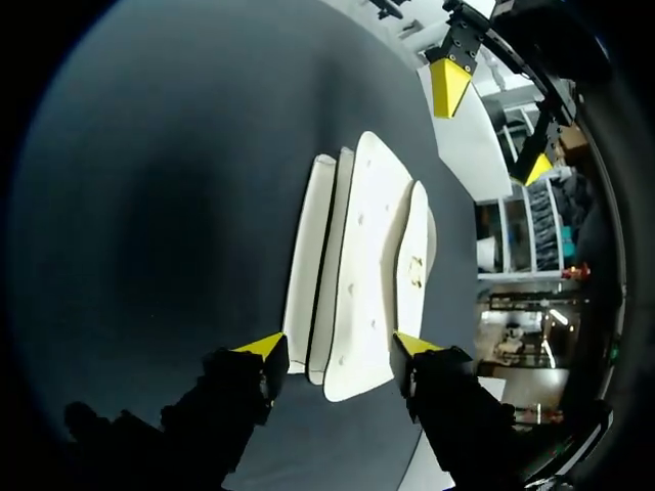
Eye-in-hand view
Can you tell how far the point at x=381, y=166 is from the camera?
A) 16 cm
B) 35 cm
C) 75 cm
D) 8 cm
A
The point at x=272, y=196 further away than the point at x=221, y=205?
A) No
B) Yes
B
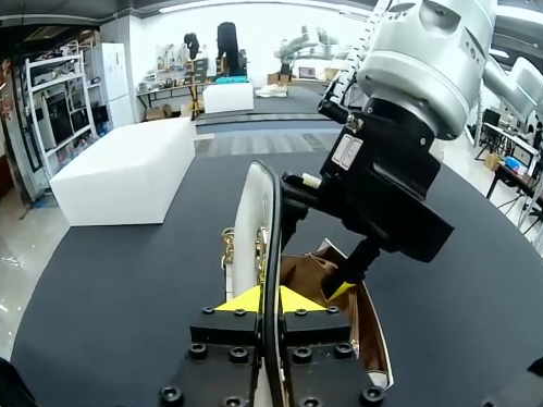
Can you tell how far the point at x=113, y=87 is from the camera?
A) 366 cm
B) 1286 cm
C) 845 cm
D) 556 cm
A
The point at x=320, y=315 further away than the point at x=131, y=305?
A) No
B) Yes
A
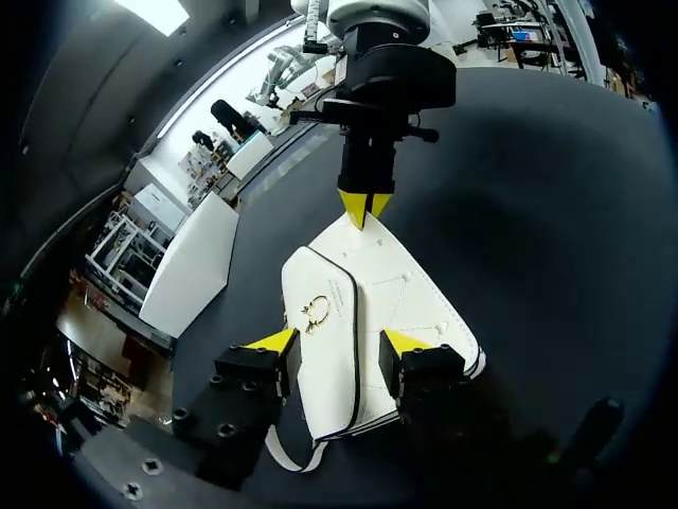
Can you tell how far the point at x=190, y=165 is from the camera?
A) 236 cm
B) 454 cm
B
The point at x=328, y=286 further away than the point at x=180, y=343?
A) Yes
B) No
B
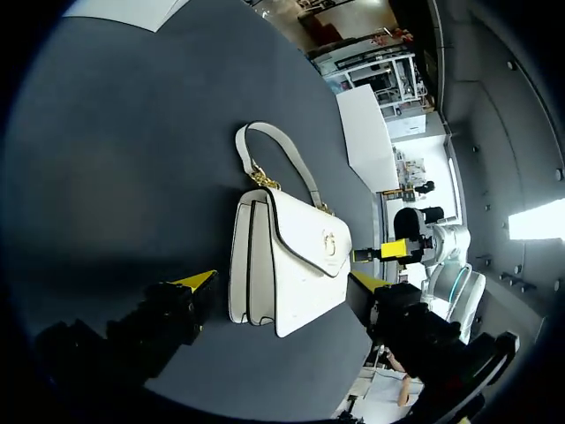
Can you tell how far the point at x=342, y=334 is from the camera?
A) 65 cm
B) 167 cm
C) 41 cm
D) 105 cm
C
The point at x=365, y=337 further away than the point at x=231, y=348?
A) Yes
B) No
A
